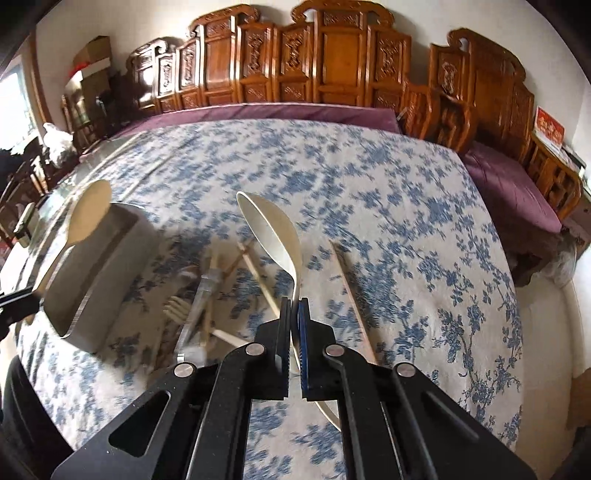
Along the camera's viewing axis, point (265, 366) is 7.4 centimetres out.
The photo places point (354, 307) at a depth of 21.5 centimetres.
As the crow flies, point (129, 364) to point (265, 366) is 21.6 centimetres.
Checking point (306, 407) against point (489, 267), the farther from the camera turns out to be point (489, 267).
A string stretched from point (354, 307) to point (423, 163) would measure 36.7 centimetres.
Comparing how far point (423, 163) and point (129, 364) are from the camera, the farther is point (423, 163).
